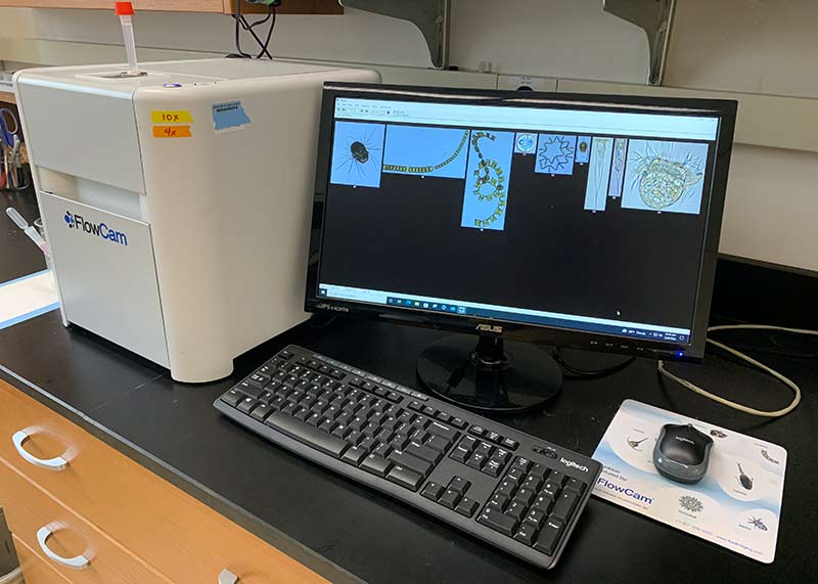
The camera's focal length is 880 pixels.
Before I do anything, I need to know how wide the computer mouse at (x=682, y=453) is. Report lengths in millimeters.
69 mm
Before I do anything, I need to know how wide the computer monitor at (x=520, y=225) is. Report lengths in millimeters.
489 mm
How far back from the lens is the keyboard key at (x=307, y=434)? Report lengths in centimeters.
100.8 cm
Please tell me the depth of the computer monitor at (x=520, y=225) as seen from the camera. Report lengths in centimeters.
107.2 cm
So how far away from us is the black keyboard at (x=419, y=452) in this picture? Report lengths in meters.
0.971 m
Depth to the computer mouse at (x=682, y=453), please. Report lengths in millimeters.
978 mm
